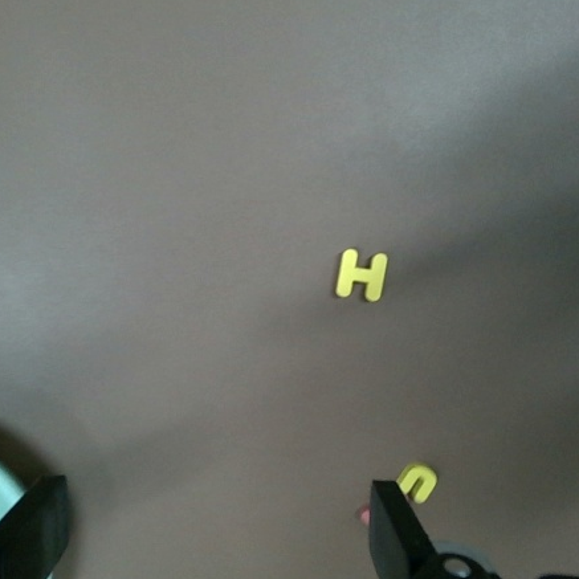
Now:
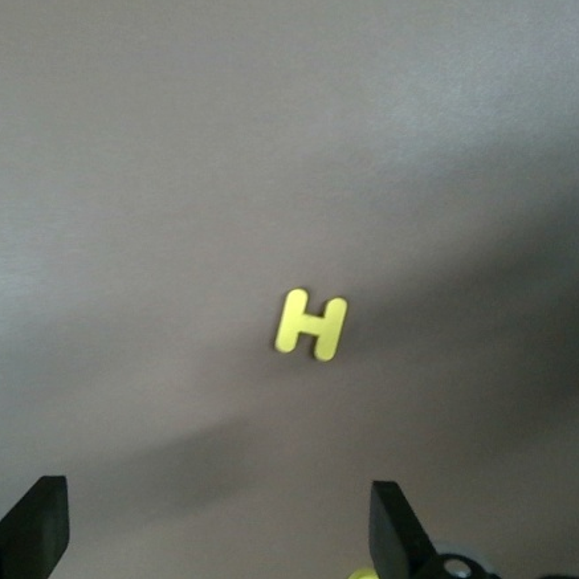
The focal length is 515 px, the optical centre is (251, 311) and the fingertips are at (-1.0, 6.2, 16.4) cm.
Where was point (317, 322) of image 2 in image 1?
[366, 273]
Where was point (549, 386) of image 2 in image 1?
[550, 306]
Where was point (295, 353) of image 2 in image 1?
[351, 297]
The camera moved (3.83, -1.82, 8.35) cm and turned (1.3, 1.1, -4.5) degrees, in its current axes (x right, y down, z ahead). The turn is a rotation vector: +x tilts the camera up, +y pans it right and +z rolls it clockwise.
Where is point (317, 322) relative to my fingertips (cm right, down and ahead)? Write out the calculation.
Match in image 1: (366, 273)
Lens distortion: small
Without the rotation = (366, 273) rotated by (-1.3, -1.1, 4.5) degrees = (358, 294)
Shift in x = 358 − 317 = 41 px
Pixels from centre = 358 − 251 = 107 px
Depth = (focal length × move right − pixels from centre × move ahead) ÷ shift = (515 × 3.83 − 107 × 8.35) ÷ 41 = (1972.45 − 893.45) ÷ 41 = 1079 ÷ 41 = 26.3 cm
Right of the camera = (x − centre x) × depth ÷ focal length = (317 − 251) × 26.3 ÷ 515 = 3.4 cm
Down from the camera = (y − centre y) × depth ÷ focal length = (322 − 311) × 26.3 ÷ 515 = 0.6 cm
From the fingertips = (right, down, depth) − fingertips = (3.4, 0.6, 26.3) − (-1.0, 6.2, 16.4) = (4.4, -5.6, 9.9) cm
Between the fingers? no
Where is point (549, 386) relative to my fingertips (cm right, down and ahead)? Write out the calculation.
Match in image 1: (550, 306)
Lens distortion: small
Without the rotation = (550, 306) rotated by (-1.3, -1.1, 4.5) degrees = (536, 341)
Shift in y = 341 − 386 = -45 px
Pixels from centre = 341 − 311 = 30 px
Depth = (focal length × move down − pixels from centre × move ahead) ÷ shift = (515 × (-1.82) − 30 × 8.35) ÷ (-45) = (-937.3 − 250.5) ÷ (-45) = -1187.8 ÷ (-45) = 26.4 cm
Right of the camera = (x − centre x) × depth ÷ focal length = (549 − 251) × 26.4 ÷ 515 = 15.3 cm
Down from the camera = (y − centre y) × depth ÷ focal length = (386 − 311) × 26.4 ÷ 515 = 3.8 cm
From the fingertips = (right, down, depth) − fingertips = (15.3, 3.8, 26.4) − (-1.0, 6.2, 16.4) = (16.3, -2.4, 10.0) cm
Between the fingers? no
